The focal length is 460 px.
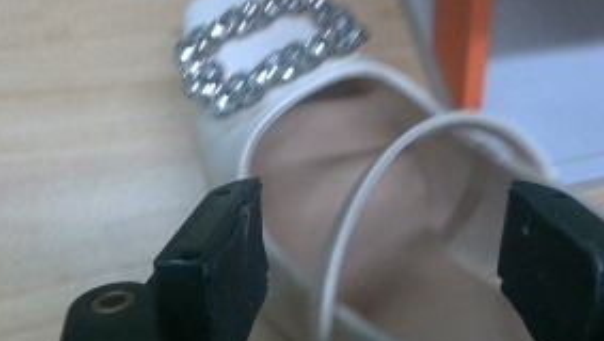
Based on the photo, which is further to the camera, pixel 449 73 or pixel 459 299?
pixel 449 73

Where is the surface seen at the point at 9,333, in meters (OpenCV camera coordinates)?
(-0.092, 0.052, 0.149)

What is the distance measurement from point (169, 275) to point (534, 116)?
16.0cm

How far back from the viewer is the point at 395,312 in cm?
14.5

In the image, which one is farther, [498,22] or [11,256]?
[498,22]

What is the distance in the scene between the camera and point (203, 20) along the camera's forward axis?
19.2 centimetres

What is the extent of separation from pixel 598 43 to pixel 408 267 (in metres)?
0.135

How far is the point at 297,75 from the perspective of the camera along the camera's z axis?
0.578ft

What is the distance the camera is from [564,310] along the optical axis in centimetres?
7.5

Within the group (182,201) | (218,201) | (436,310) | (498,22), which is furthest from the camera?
(498,22)

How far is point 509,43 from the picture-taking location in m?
0.193

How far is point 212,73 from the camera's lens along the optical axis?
17.8 centimetres

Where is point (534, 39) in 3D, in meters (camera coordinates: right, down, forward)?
(0.101, -0.057, 0.195)

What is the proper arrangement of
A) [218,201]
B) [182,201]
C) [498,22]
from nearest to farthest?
1. [218,201]
2. [182,201]
3. [498,22]

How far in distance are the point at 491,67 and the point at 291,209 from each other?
103 mm

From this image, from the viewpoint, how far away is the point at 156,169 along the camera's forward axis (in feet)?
0.573

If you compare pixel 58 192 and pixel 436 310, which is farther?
pixel 58 192

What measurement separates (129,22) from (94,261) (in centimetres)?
10.2

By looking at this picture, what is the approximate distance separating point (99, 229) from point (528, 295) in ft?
0.455

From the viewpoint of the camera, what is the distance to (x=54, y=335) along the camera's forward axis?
149 millimetres

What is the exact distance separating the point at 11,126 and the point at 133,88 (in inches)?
1.79

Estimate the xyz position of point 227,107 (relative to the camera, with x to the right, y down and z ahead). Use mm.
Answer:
(-27, -22, 172)

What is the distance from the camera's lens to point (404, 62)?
7.79 inches
